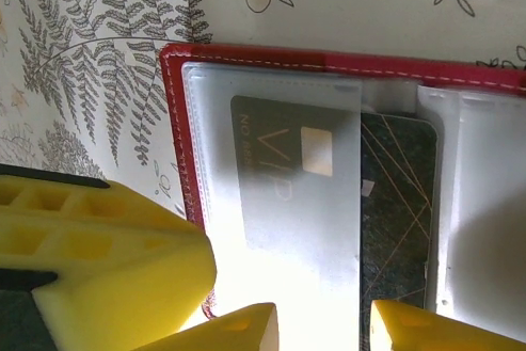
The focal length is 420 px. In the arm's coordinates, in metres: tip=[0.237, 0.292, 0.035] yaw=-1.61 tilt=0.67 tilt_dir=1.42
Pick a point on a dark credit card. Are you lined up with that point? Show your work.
Dark credit card: at (396, 206)
Going straight down, the gripper lands at: (368, 280)
Offset right in the picture ~ 0.007 m
Offset up in the picture ~ 0.023 m
Picture right, in the arm's axes = (cos(yaw), sin(yaw)) = (cos(-1.61), sin(-1.61)) = (-0.039, -0.999)
Picture up, in the arm's axes = (-sin(yaw), cos(yaw)) = (0.999, -0.039)
Move = offset right * picture right + offset up * picture up = 0.007 * (-0.039, -0.999) + 0.023 * (0.999, -0.039) = (0.023, -0.008) m
Goal = tip + move = (0.237, 0.292) + (0.023, -0.008) = (0.260, 0.284) m
Length of the move = sqrt(0.023**2 + (-0.008)**2) = 0.024 m
Lined up (within 0.02 m)? 0.024 >= 0.02, so no
